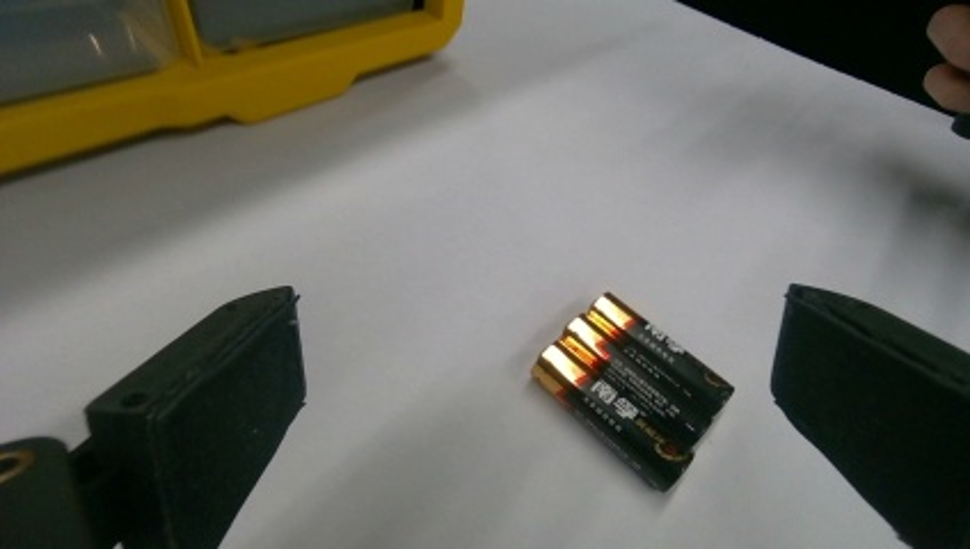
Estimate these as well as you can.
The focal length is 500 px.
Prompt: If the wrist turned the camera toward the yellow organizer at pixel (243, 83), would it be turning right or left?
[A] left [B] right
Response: [A] left

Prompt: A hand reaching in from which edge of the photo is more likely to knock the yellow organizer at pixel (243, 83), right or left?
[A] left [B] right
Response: [A] left

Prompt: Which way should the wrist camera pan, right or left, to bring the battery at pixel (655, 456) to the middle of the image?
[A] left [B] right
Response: [B] right

